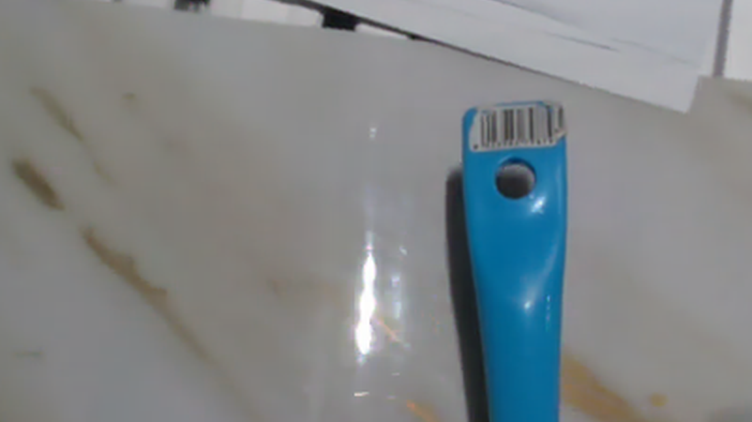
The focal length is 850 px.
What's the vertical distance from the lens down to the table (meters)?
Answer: roughly 0.24 metres
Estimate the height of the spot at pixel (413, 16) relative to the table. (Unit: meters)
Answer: roughly 0.00 metres
